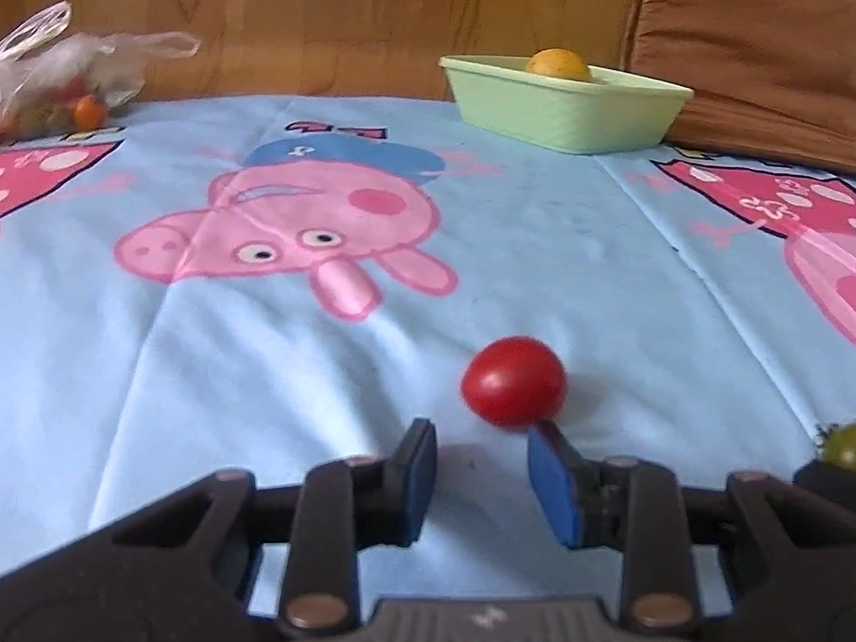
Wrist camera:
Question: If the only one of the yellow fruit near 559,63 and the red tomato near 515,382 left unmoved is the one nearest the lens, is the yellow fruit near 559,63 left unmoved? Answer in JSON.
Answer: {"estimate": "no"}

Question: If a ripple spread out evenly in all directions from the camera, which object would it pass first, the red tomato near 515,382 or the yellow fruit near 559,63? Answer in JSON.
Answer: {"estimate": "the red tomato"}

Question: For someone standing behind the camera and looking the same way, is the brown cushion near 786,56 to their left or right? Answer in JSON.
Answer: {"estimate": "right"}

